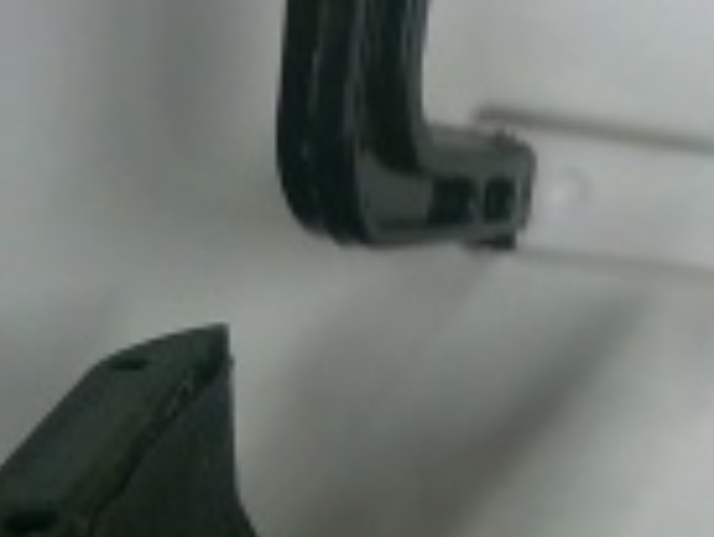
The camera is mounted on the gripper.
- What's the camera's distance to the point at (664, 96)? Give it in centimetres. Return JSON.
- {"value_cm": 13.0}
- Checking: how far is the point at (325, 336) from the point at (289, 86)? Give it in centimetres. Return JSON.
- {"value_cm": 5.2}
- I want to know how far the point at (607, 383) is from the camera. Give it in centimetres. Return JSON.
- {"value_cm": 13.2}
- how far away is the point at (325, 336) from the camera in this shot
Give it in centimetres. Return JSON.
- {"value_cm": 13.1}
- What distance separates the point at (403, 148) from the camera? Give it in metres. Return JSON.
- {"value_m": 0.094}
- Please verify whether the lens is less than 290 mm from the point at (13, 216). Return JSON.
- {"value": true}
